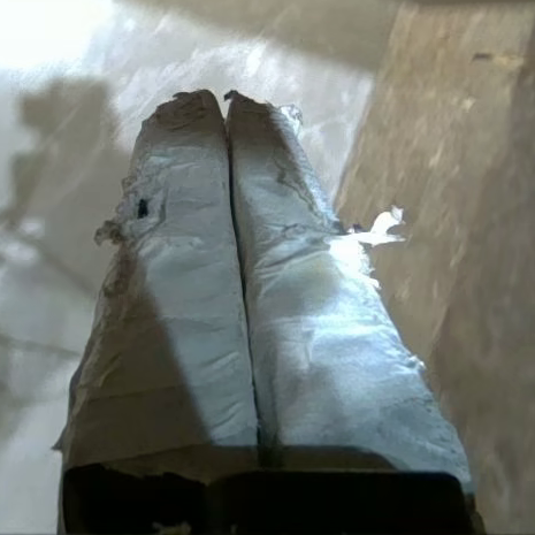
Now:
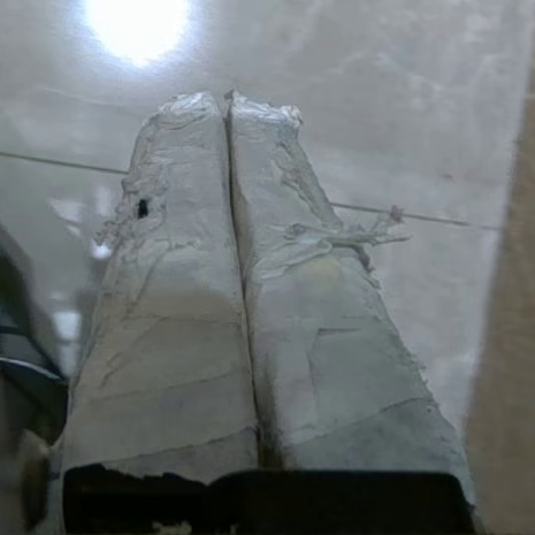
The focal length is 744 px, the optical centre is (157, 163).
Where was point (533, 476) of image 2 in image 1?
out of view
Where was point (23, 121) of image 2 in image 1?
out of view
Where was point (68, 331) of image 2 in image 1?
out of view
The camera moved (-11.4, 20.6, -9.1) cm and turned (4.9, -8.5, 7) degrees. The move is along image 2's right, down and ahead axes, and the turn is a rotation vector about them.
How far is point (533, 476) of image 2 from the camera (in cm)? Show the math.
Match in image 1: out of view, so can't triangulate
Depth ~ 67.7 cm
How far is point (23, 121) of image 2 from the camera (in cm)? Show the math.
Match in image 1: out of view, so can't triangulate
Depth ~ 77.7 cm
